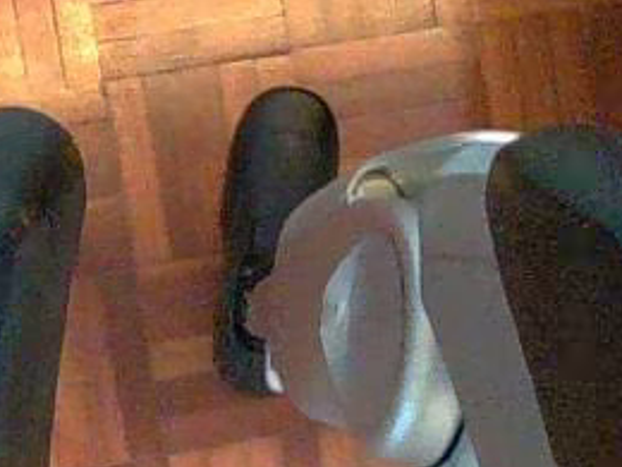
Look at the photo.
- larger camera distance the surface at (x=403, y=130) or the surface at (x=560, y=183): the surface at (x=403, y=130)
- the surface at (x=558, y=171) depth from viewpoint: 9.5 cm
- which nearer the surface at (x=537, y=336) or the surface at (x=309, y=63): the surface at (x=537, y=336)
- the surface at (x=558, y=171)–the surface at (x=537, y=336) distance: 1.7 cm
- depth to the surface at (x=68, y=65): 62.6 cm
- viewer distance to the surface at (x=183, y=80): 63.6 cm
